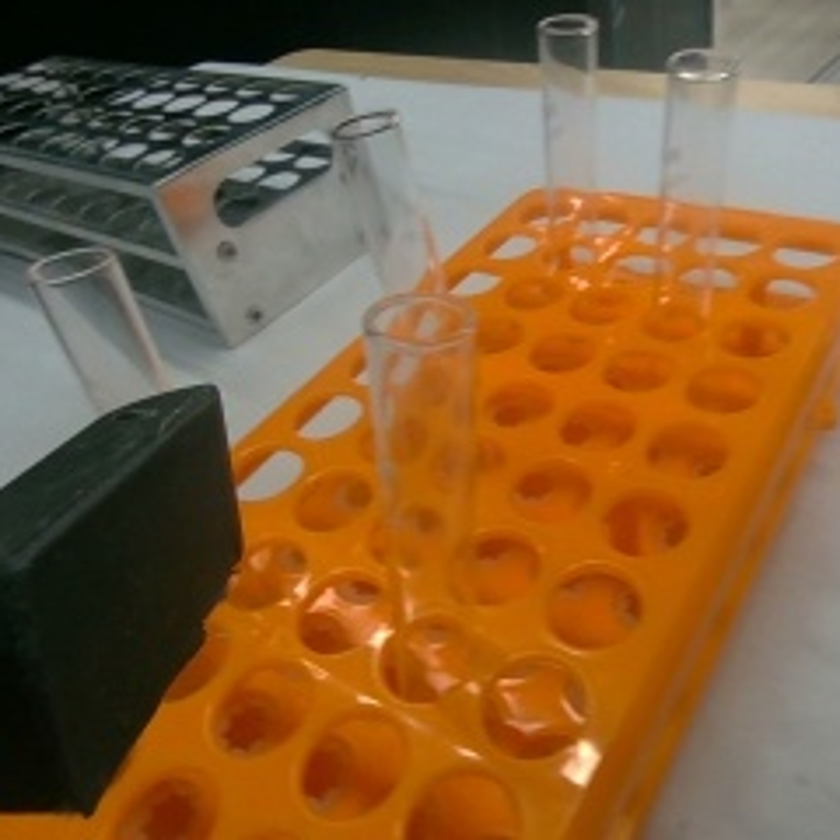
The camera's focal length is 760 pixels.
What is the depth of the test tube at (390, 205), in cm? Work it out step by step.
Physical size ≈ 1.4 cm
Edge pixels: (358, 215), (418, 197)
Size in the image = √((418 - 358)² + (215 - 197)²) = 63 px
Distance = focal length × physical size / size in the image = 760 × 1.4 / 63 = 16.9 cm
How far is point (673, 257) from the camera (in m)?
0.199
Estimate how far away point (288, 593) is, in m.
0.157
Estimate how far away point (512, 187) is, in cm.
39.6
